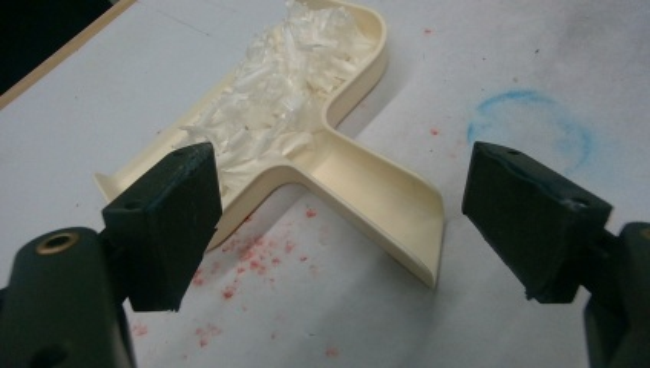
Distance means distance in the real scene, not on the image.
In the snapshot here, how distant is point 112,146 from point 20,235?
7.9 cm

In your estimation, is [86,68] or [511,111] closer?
[511,111]

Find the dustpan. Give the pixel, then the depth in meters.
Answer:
[330,146], 0.165 meters

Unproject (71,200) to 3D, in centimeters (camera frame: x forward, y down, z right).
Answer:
(21.6, 1.1, -16.5)

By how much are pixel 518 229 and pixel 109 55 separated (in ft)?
1.154

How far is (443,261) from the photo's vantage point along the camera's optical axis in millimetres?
126

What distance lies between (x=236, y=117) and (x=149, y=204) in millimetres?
107

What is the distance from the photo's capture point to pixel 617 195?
0.118 m

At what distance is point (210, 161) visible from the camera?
0.318 ft

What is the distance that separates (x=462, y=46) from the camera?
0.571 ft

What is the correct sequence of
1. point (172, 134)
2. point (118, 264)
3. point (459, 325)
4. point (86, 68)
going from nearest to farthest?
point (118, 264), point (459, 325), point (172, 134), point (86, 68)

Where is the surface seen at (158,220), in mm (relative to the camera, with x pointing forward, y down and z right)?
(69, 8, -34)

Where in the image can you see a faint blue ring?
[528, 124]

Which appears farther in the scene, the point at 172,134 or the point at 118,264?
the point at 172,134

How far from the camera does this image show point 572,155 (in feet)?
0.424

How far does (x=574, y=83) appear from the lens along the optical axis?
14.4cm

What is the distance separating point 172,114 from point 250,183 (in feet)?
0.380

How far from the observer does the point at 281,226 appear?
0.155 metres

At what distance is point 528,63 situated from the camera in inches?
6.15
